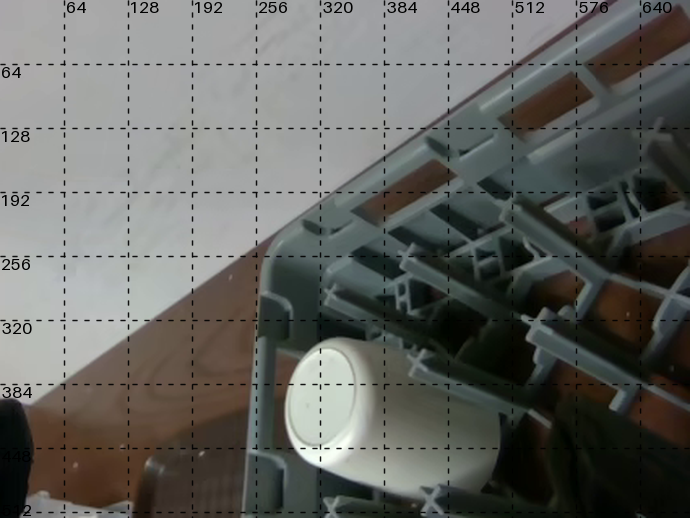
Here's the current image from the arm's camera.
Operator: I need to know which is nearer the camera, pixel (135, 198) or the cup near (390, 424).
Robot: The cup near (390, 424) is the nearer one.
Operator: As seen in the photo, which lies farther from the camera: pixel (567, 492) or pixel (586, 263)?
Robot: Pixel (586, 263) is more distant.
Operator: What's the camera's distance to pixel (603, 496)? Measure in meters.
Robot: It's 0.088 m away.
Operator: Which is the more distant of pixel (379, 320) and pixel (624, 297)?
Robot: Pixel (379, 320).
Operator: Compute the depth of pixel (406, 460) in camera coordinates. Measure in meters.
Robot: 0.229 m or so.
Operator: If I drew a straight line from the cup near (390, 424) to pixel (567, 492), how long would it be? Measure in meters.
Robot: 0.133 m or so.
